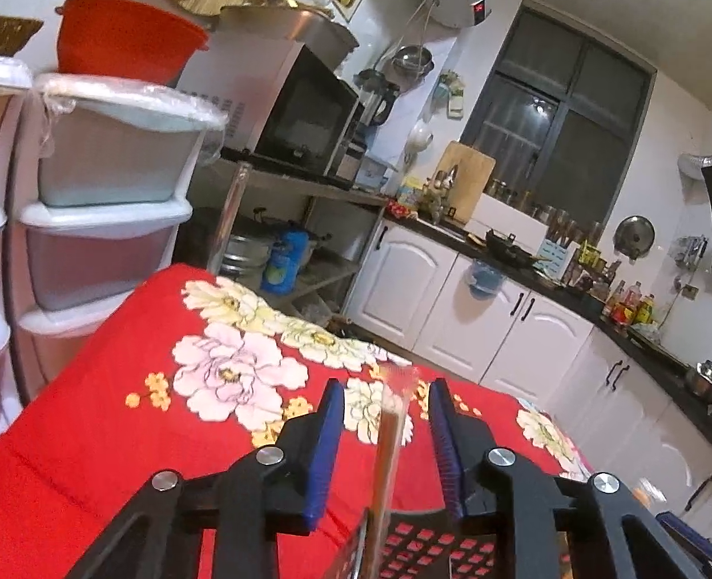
[request] Camera-to-point at <251, 70> range in centimeters? Just the number.
[reply] 61
[request] Could you estimate how much farther the point at <554, 166> is from the camera than the point at <190, 322> in centimeters? Just the number.
[reply] 156
[request] How far is the point at <464, 70> away from the point at <329, 242> in centimeters? Just the number.
[reply] 145
[request] Depth estimate for the point at <152, 511>, please. [centimeters] Just the number.
[reply] 5
[request] What is the depth value of the point at <464, 70> in centimeters? Just the number.
[reply] 191
